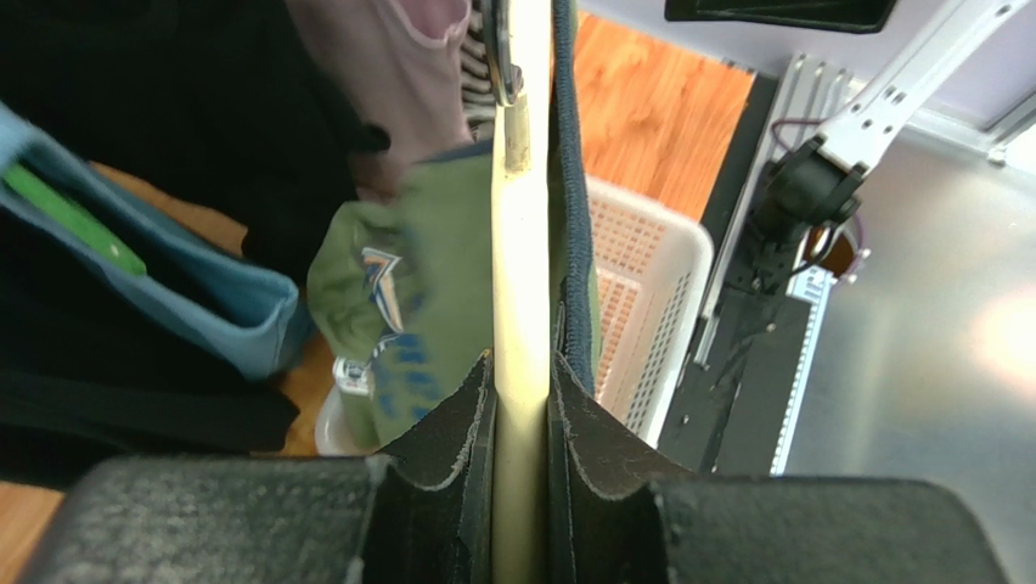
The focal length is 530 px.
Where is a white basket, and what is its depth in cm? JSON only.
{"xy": [652, 246], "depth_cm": 55.8}
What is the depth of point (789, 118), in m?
0.716
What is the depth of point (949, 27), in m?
0.427
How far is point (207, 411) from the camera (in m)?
0.311
